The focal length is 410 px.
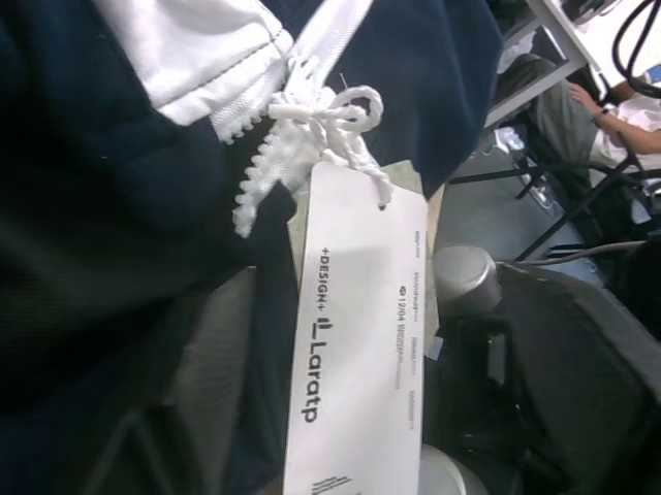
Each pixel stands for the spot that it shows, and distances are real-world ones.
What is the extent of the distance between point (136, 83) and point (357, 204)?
0.063 metres

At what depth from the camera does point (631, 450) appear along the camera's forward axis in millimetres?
60

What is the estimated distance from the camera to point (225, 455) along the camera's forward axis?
0.074 metres

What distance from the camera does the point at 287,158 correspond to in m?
0.106

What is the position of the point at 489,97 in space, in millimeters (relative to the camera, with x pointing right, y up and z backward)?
(81, 78, -206)

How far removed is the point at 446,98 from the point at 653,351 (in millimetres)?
145

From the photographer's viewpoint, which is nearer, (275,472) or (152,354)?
(152,354)

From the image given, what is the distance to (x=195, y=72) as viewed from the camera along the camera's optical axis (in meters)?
0.084

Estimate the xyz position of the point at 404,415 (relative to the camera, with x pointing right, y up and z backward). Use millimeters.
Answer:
(23, -53, -128)

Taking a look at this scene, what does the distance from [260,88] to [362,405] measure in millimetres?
91

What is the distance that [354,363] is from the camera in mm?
117

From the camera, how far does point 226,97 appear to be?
92 millimetres

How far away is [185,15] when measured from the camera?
82mm

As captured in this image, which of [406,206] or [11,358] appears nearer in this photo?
[11,358]

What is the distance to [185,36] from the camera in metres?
0.082

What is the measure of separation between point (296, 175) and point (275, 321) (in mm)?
39

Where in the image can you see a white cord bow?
(331, 119)

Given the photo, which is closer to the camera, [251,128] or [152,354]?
[152,354]
